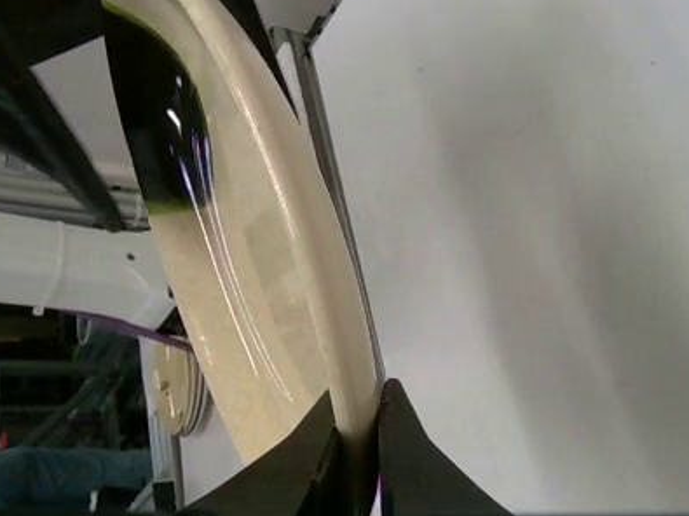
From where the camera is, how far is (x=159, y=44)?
0.597 ft

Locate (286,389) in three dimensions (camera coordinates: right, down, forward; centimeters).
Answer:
(-1.6, 3.8, 19.5)

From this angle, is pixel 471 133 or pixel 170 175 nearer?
pixel 170 175

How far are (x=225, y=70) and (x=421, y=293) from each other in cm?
41.0

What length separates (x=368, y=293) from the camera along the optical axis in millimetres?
580

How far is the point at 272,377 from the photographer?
0.666ft

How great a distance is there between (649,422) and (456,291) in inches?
6.97

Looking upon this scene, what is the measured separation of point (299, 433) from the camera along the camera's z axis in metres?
0.107

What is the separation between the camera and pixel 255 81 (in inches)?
4.65

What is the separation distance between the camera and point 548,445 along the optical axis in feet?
1.281

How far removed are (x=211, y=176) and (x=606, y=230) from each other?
0.252 m

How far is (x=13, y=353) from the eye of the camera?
141.36 inches

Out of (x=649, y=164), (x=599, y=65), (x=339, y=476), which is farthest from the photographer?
(x=599, y=65)

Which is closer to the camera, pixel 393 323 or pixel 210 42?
pixel 210 42

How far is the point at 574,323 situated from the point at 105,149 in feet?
2.212

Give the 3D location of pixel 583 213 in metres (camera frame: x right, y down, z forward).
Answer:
(0.139, -0.026, 0.390)

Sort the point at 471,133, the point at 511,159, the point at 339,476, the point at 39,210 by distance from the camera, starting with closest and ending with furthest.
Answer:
1. the point at 339,476
2. the point at 511,159
3. the point at 471,133
4. the point at 39,210

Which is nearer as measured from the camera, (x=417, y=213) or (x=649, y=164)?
(x=649, y=164)

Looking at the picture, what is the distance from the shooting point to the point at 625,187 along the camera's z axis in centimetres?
36.7

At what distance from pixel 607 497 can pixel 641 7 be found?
0.880 ft

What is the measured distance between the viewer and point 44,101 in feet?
0.640

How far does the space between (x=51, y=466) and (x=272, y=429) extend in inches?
94.43

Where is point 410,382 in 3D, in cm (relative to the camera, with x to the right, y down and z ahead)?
(5.1, 9.5, 51.5)
